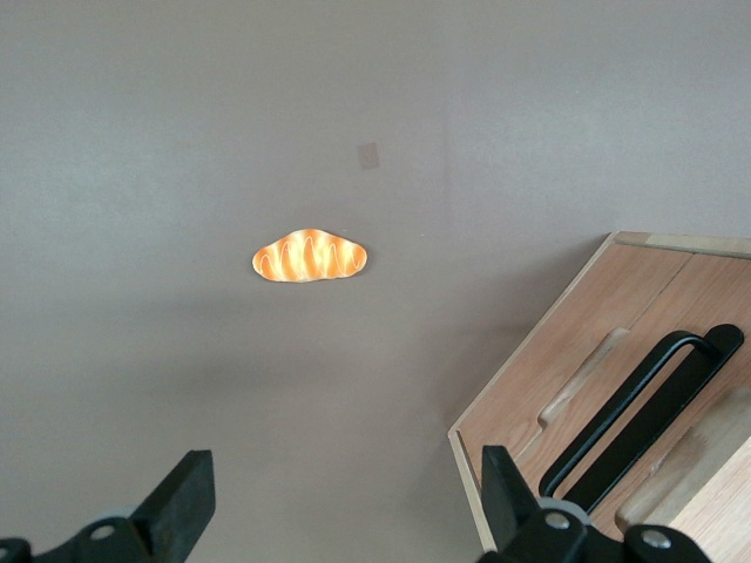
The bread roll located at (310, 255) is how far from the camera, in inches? I'd estimate 21.3 inches.
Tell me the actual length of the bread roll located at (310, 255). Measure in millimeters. Roughly 136 millimeters at its longest.
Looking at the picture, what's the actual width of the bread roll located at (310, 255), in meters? Probably around 0.062 meters.
